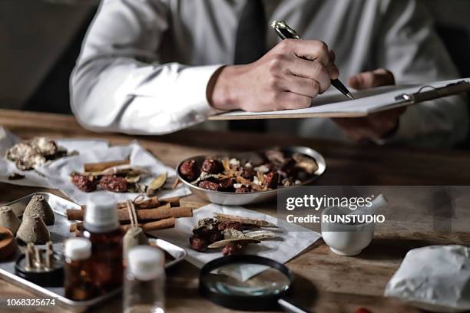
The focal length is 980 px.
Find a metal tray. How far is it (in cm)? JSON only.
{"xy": [251, 196], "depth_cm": 115.2}
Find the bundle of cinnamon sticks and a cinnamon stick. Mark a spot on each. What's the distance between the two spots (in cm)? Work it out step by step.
Bundle of cinnamon sticks: at (143, 212), depth ≈ 109.9 cm
Cinnamon stick: at (139, 212), depth ≈ 109.5 cm
Difference across the image ≈ 0.5 cm
Depth difference = 109.9 - 109.5 = 0.4 cm
Total distance = √(difference across the image² + depth difference²) = √(0.5² + 0.4²) = 0.6 cm
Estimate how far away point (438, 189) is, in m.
1.247
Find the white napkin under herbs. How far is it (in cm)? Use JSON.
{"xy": [266, 248], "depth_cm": 107.4}
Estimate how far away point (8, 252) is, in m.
1.025
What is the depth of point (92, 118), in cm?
142.5
